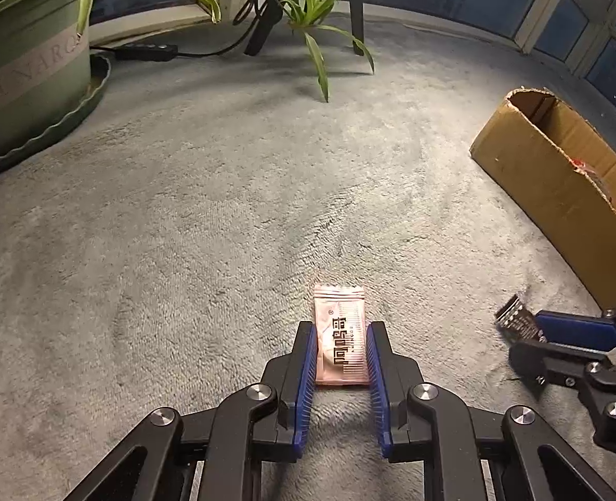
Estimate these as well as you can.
Q: What is the distance between the camera and the spot at x=161, y=312, in centimeters? Digits only.
A: 13
Q: Determine the distance from the carpet near x=192, y=241 to the spot at x=484, y=359. [centimeters] Digits only.
A: 16
Q: Does the carpet near x=192, y=241 fall at a range of less than 7 cm from the camera?
A: nope
Q: How far is the spot at x=324, y=49 from where the picture was taken, in centimeters? Digits only.
A: 30
Q: Tell me the depth offset from the spot at x=159, y=207 to the spot at x=593, y=101. [centimeters] Digits only.
A: 56
Q: Tell me the distance from the viewpoint to the spot at x=449, y=95. [centimeters] Digits only.
A: 30
Q: Please tell me the depth of the spot at x=443, y=258 as seen from the camera. [centimeters] Digits only.
A: 17
Q: Camera-to-spot at x=484, y=359 range, in centimeters? Digits only.
A: 14
